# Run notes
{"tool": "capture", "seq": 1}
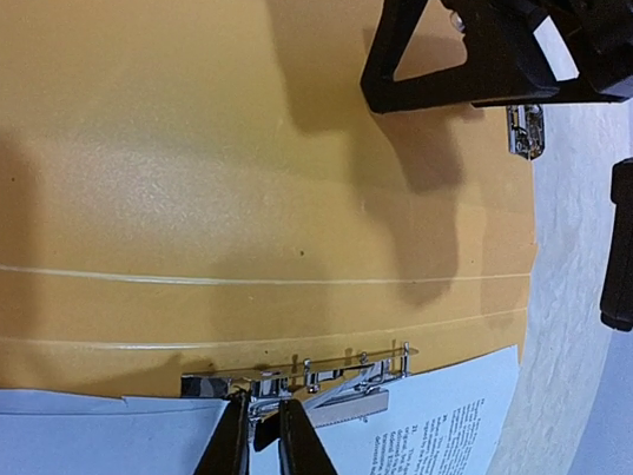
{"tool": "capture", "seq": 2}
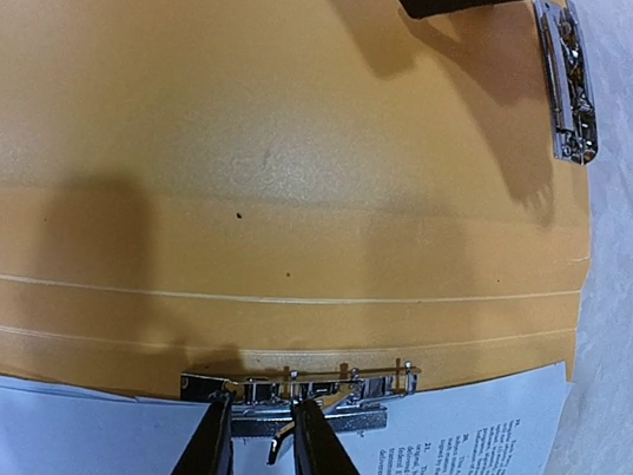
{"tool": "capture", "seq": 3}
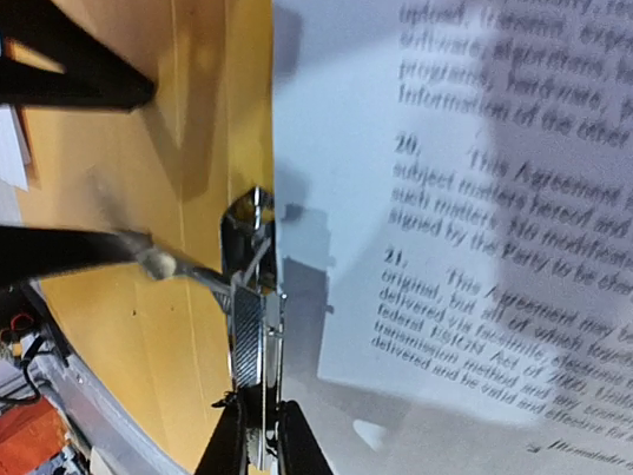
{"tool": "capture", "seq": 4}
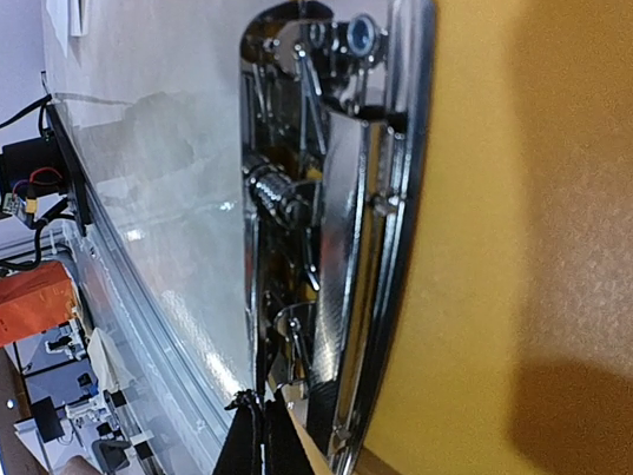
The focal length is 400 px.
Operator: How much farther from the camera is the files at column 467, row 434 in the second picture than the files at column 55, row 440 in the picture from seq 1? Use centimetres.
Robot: 5.8 centimetres.
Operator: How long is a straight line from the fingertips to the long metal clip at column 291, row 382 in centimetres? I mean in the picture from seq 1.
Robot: 3.3 centimetres.
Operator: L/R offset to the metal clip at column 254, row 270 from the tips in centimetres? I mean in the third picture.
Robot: Left: 0.2 centimetres.
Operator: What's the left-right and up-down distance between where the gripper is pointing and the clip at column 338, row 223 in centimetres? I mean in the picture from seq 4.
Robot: Right: 1.1 centimetres, up: 6.0 centimetres.
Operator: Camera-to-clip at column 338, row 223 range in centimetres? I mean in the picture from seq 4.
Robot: 6.0 centimetres.
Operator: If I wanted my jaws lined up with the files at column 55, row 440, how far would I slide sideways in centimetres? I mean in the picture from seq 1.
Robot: Left: 6.1 centimetres.
